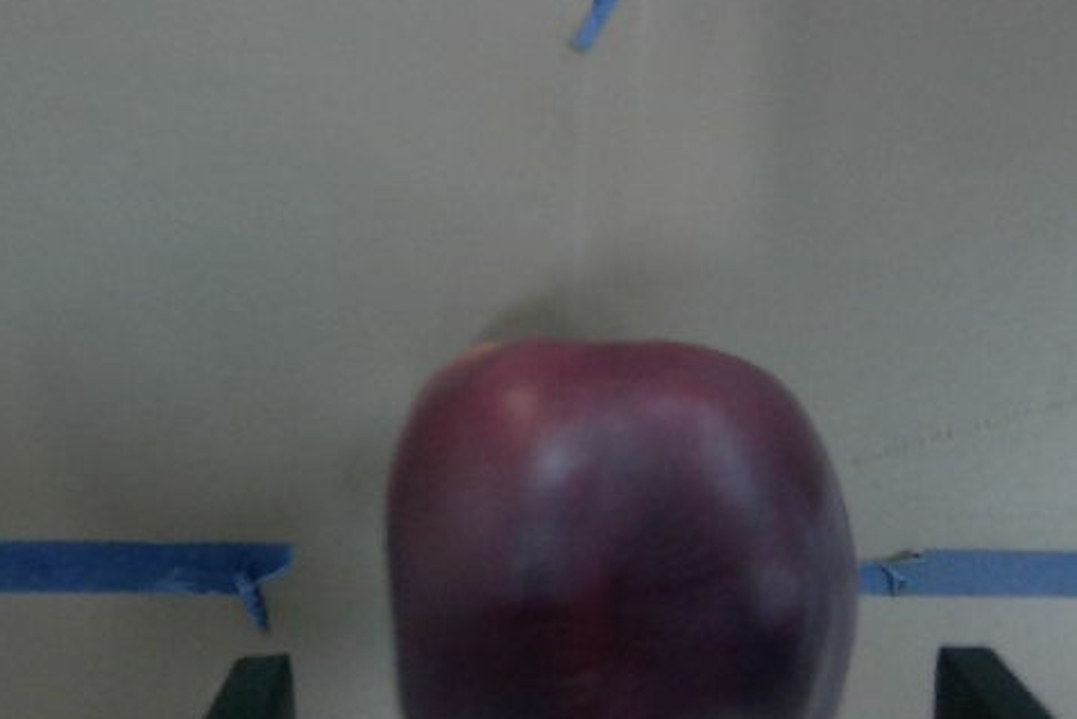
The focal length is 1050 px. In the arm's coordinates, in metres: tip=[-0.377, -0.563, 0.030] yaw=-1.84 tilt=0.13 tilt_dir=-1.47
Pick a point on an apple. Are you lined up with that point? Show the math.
Apple: pixel (622, 590)
Spot straight below the gripper: (590, 639)
Gap right in the image ≈ 0.005 m
Gap up in the image ≈ 0.007 m
Image right, in the arm's axes = (cos(yaw), sin(yaw)) = (cos(-1.84), sin(-1.84)) = (-0.266, -0.964)
Image up, in the arm's axes = (-sin(yaw), cos(yaw)) = (0.964, -0.266)
Move = gap right × image right + gap up × image up = 0.005 × (-0.266, -0.964) + 0.007 × (0.964, -0.266) = (0.005, -0.007) m
Target = tip + move = (-0.377, -0.563) + (0.005, -0.007) = (-0.372, -0.570) m
Length of the move = √(0.005² + (-0.007)²) = 0.009 m
Lined up (within 0.02 m)? 0.009 < 0.02, so yes
